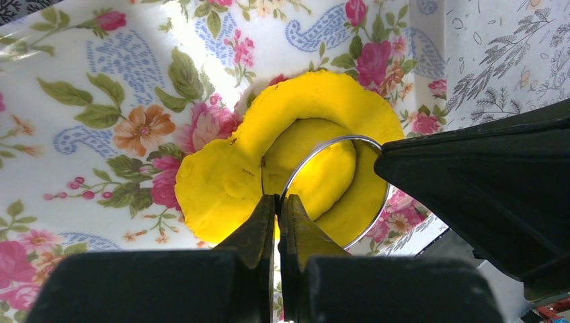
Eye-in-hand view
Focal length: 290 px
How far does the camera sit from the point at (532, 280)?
That's 11.3cm.
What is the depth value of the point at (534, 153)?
Estimated at 9.7cm.
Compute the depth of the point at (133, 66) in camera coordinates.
About 10.8cm from the camera.
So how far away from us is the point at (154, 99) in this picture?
Close to 11.7cm.
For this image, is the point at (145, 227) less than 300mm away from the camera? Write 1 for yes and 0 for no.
1
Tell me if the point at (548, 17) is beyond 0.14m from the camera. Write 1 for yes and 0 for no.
1
